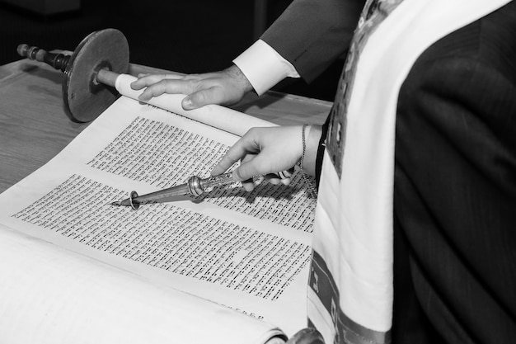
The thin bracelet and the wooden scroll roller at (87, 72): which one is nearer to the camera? Depth-wise, of the thin bracelet and the wooden scroll roller at (87, 72), the nearer is the thin bracelet.
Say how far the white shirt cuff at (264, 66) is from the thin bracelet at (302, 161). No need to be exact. The distance of the white shirt cuff at (264, 66) from the thin bracelet at (302, 161) is about 0.4 m.
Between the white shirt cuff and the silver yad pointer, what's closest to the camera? Comparing how far the white shirt cuff and the silver yad pointer are from the camera, the nearer is the silver yad pointer.
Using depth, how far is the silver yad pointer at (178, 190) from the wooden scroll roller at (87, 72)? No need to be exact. From the silver yad pointer at (178, 190) to the wooden scroll roller at (87, 72) it is 0.3 m.
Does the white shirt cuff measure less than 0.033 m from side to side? No
